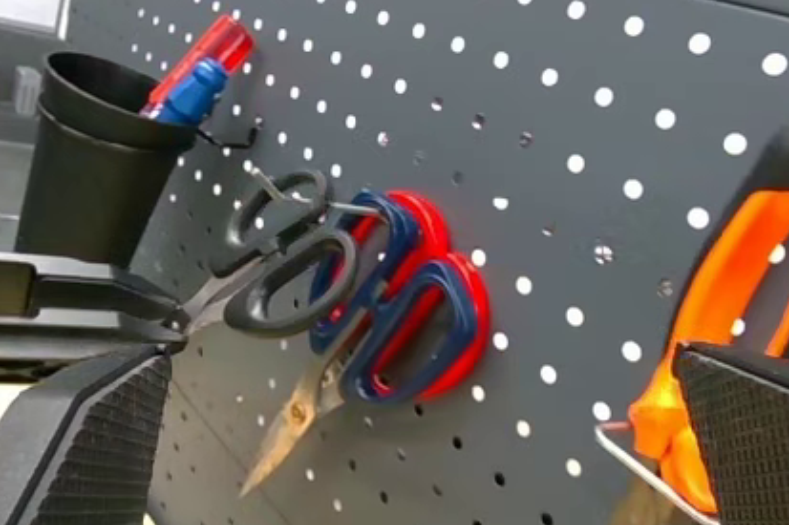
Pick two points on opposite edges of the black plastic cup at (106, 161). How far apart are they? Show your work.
True size: about 7.4 cm
Opposite edges: (34, 149), (170, 173)
Size in pixels = sqrt((170 - 34)^2 + (173 - 149)^2) = 138 px
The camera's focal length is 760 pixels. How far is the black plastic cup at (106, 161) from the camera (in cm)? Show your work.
Depth = focal length * true size / size in pixels = 760 * 7.4 / 138 = 40.8 cm
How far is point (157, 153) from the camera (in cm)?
38.5
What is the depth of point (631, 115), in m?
0.245
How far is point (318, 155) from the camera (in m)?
0.375
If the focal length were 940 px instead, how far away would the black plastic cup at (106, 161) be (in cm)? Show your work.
Depth = focal length * true size / size in pixels = 940 * 7.4 / 138 = 50.4 cm
